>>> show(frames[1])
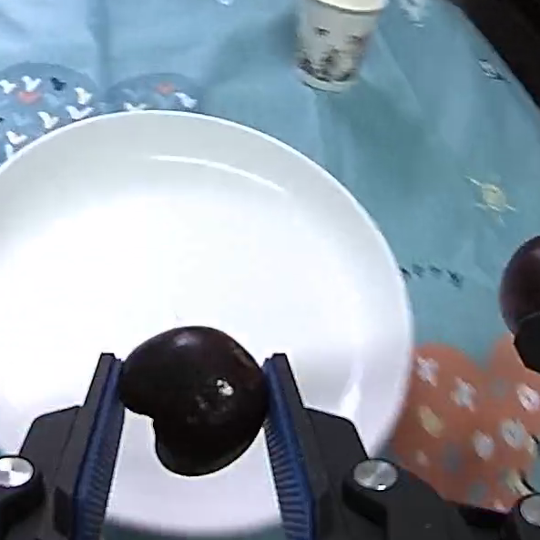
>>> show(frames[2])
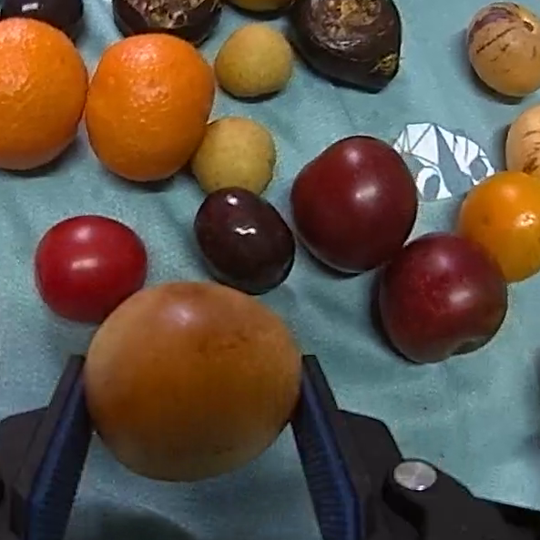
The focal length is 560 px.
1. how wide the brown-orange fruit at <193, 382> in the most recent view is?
Approximately 4.1 cm.
